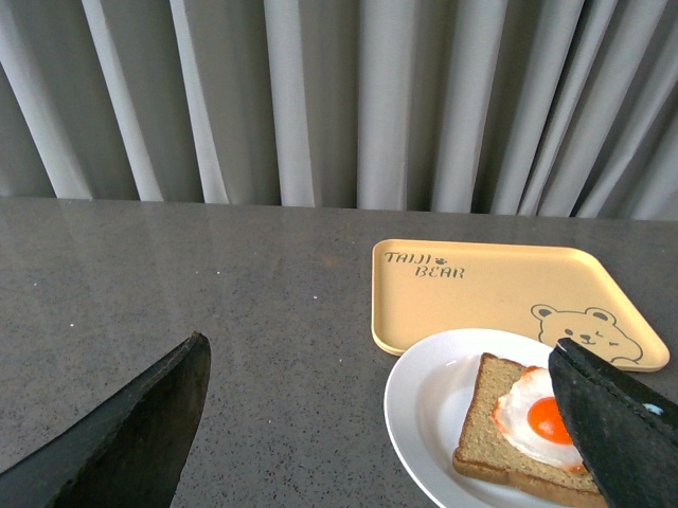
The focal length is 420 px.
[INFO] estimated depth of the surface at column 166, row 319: 0.481 meters
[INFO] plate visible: true
